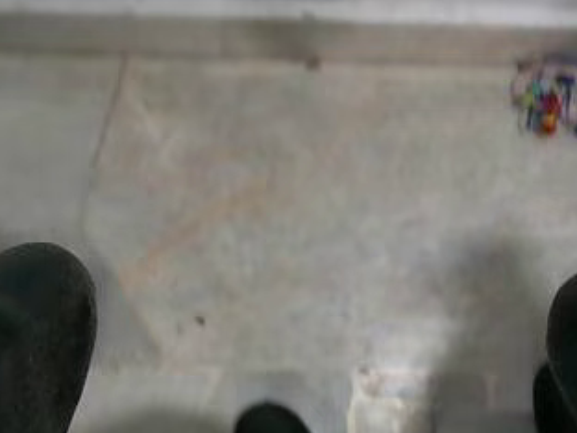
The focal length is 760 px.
1. What depth would a depth sensor at the camera report for the spot at pixel <363, 67>? No need to be exact. Don't use digits.
Seventy-one centimetres.
2. I want to know how far the spot at pixel <368, 63> is from the spot at pixel <208, 97>. No need to be exact. Don't use digits.
Sixteen centimetres.
3. What's the distance to the floor at <287, 210> from the camera position? No need to be exact. Don't use digits.
Sixty-nine centimetres.
4. The spot at pixel <363, 67> and the floor at <287, 210>: distance? No need to be exact. Don't use digits.
Sixteen centimetres.
5. Please give distance of the spot at pixel <222, 371> from the spot at pixel <570, 67>. No need to be exact. Don't use digits.
Forty-three centimetres.
6. Please compute the straight-line distance between the spot at pixel <206, 152> and the spot at pixel <230, 180>. No need to be exact. Don't use digits.
Three centimetres.
7. what is distance of the spot at pixel <208, 97> to the camera
No need to be exact. Don't use digits.
Seventy centimetres.
8. camera to the spot at pixel <570, 67> distance pls
No need to be exact. Don't use digits.
Seventy-one centimetres.
